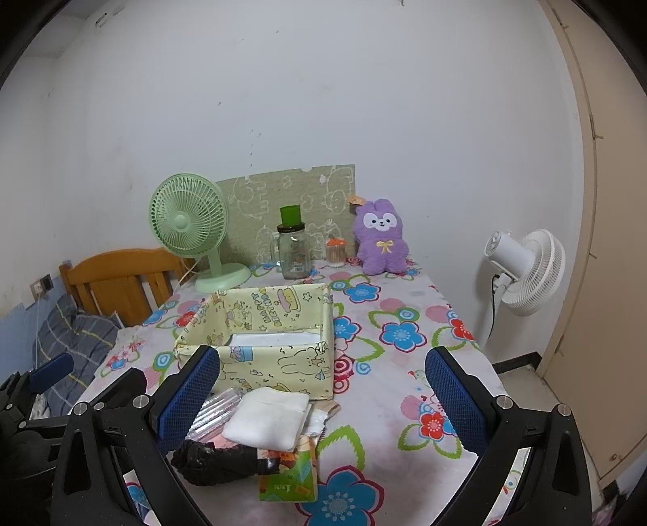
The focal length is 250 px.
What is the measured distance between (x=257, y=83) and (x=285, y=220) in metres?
0.446

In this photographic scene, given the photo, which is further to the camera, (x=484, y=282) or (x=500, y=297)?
(x=484, y=282)

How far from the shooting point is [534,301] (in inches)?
19.88

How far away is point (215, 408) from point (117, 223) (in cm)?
90.6

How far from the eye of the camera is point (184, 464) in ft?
0.540

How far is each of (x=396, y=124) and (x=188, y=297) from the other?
0.766m

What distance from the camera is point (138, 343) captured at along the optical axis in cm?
41.5

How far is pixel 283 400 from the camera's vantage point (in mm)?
236

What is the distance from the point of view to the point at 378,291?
0.546 m

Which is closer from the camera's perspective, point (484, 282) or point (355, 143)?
point (355, 143)

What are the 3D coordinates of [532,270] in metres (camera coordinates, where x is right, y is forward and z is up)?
(0.616, 0.533, 0.020)

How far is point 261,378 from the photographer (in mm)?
277

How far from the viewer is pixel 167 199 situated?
18.96 inches

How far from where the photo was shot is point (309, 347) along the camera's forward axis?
25.4 centimetres

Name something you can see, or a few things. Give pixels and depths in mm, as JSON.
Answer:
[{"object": "white fan", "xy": [525, 271], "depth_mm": 557}, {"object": "folded white cloth", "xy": [266, 416], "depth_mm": 211}]

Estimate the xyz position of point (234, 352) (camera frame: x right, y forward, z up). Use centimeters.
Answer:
(-9.8, 25.9, -8.4)

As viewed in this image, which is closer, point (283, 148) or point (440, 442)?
point (440, 442)

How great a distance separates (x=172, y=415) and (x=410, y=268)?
2.155ft
